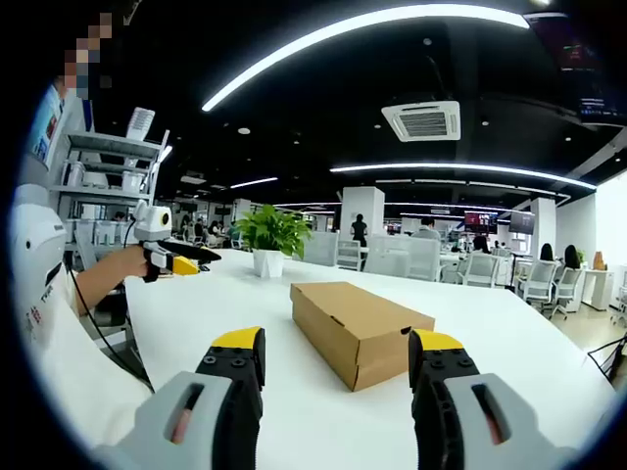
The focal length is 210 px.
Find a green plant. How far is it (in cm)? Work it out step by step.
Pixel: (268, 229)
Endpoints: (270, 248), (277, 212)
Apparent span = sqrt((277 - 270)^2 + (248 - 212)^2) = 37 px
Real span ≈ 16.6 cm
Depth = focal length * real span / apparent span = 210 * 16.6 / 37 = 94.2 cm
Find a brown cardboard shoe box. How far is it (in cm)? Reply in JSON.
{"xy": [358, 328], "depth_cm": 25.9}
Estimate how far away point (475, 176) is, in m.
3.896
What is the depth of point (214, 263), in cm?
105.1
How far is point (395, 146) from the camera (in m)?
3.258
